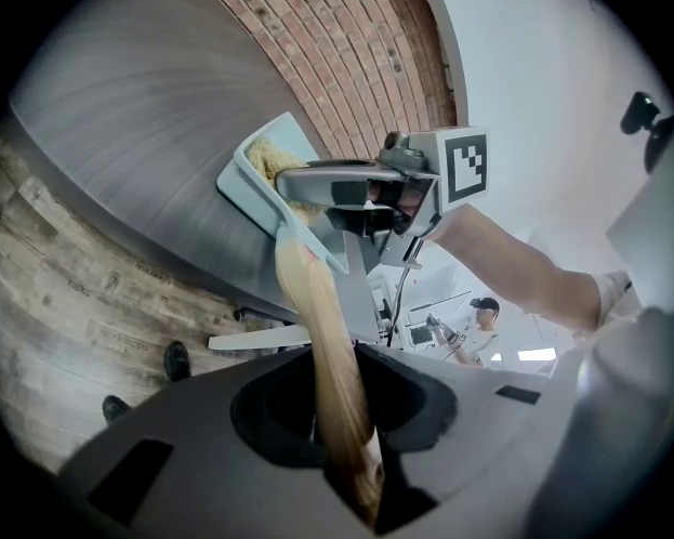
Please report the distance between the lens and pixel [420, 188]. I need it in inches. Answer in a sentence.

The camera is separated from pixel [420, 188] by 4.5 in.

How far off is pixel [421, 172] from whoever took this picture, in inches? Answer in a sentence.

Pixel [421, 172] is at a depth of 4.1 in.

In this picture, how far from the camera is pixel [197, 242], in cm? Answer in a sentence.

In this image, the depth of pixel [197, 242] is roughly 7.0 cm.

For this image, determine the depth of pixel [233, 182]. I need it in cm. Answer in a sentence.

Measured from the camera, pixel [233, 182] is 8.2 cm away.

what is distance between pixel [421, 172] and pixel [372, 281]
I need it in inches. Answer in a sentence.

The straight-line distance between pixel [421, 172] and pixel [372, 281] is 59.3 in.

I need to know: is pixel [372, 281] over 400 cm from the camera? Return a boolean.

false

